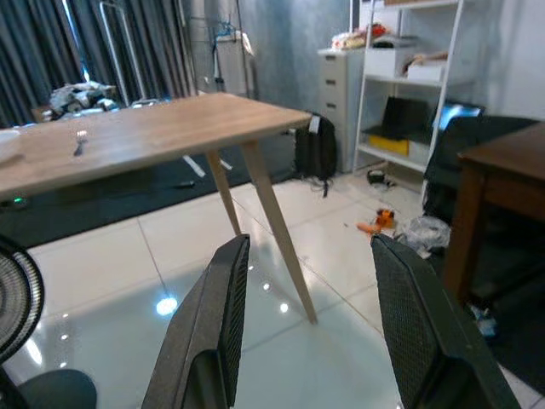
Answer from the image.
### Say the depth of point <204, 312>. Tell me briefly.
Approximately 0.074 metres.

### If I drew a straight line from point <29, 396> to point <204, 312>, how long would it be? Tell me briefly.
I get 1.145 metres.

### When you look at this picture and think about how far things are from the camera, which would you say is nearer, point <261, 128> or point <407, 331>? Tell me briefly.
That would be point <407, 331>.

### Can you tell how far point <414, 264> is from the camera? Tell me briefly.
Around 0.085 metres.

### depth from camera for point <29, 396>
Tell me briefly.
The depth is 0.900 metres.

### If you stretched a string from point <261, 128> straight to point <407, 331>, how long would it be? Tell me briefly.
0.718 metres

